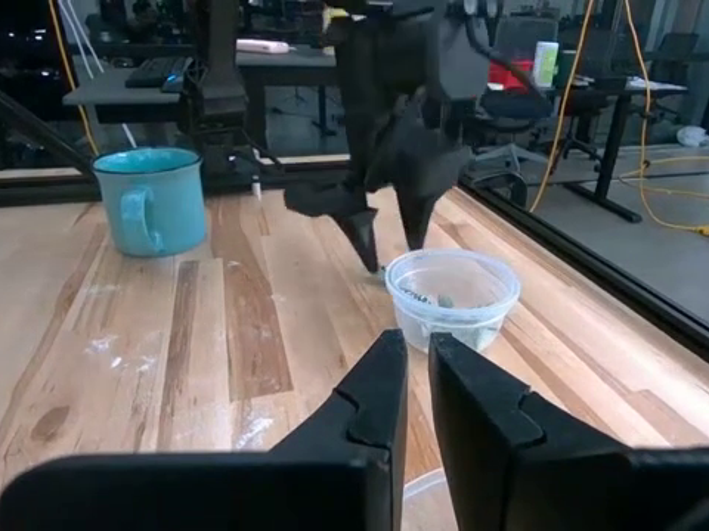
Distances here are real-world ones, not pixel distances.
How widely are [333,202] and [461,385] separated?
0.322m

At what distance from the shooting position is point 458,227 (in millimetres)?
607

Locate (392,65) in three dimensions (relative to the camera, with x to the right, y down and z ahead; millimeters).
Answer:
(27, -144, 343)

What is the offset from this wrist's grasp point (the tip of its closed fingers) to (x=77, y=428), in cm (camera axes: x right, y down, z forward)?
(-19.0, 8.4, 19.8)

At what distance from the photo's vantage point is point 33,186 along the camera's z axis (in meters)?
0.676

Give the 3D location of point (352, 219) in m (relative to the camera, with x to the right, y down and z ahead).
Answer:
(-0.001, -0.040, 0.411)

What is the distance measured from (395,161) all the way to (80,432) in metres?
0.287

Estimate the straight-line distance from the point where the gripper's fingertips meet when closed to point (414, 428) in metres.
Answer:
0.218

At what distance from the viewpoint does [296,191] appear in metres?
0.386

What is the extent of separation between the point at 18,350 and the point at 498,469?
1.384 ft

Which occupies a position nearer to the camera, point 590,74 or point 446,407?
point 446,407

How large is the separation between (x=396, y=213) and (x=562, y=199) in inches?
112.82

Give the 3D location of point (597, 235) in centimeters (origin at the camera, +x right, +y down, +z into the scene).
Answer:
(138.0, -17.2, 263.7)

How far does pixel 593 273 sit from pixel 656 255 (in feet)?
7.684

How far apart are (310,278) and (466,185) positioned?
0.370m

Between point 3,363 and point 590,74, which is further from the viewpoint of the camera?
point 590,74

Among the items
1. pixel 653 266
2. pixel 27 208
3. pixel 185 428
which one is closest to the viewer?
pixel 185 428

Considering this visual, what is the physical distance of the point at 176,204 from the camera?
50.0 cm

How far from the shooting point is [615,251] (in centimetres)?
246.5

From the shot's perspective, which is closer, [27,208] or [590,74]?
[27,208]

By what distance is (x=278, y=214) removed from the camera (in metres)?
0.640

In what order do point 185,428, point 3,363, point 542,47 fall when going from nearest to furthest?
point 185,428 < point 3,363 < point 542,47

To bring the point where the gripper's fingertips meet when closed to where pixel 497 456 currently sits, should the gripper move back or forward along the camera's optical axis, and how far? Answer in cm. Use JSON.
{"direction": "back", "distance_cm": 4.6}

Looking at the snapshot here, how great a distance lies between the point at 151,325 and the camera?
1.342 ft

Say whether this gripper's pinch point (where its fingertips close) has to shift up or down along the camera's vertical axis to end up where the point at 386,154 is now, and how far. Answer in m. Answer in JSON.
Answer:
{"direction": "up", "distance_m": 0.108}

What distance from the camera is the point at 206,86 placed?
2.011ft

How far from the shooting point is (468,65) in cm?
33.0
